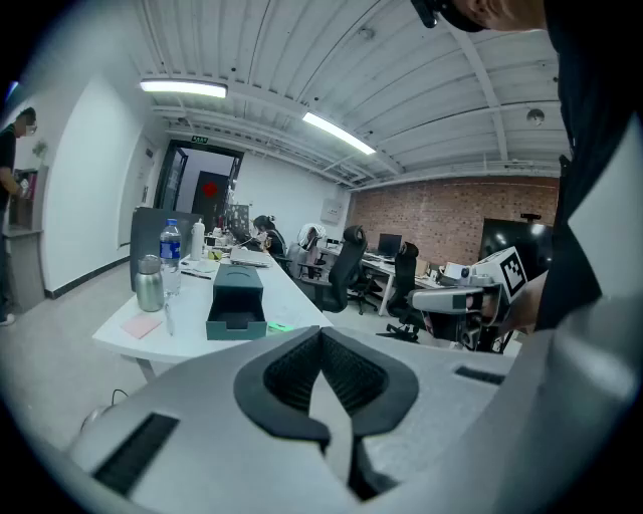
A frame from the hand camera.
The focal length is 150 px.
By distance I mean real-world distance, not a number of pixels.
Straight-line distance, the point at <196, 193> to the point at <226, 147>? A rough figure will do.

~130 cm

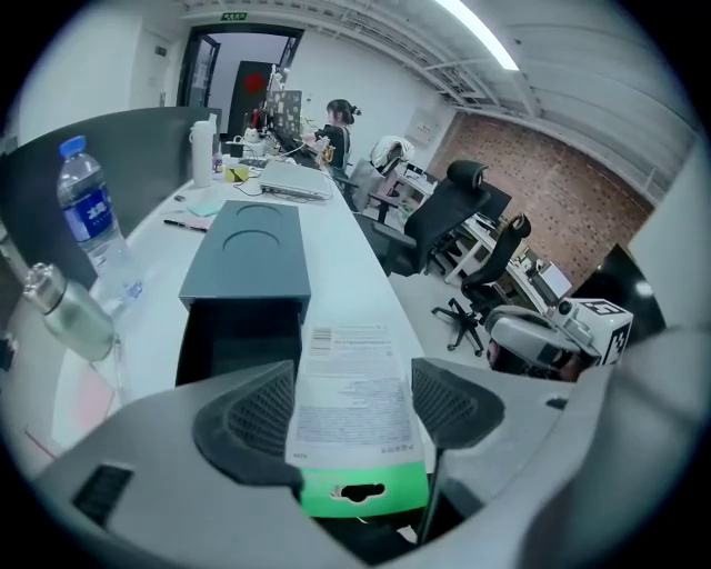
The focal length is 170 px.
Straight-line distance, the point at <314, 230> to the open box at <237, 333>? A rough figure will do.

~31 cm

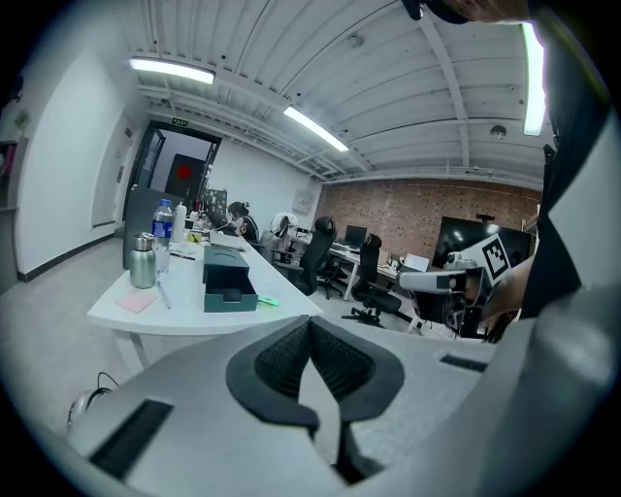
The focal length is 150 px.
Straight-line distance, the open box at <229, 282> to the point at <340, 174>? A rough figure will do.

~439 cm

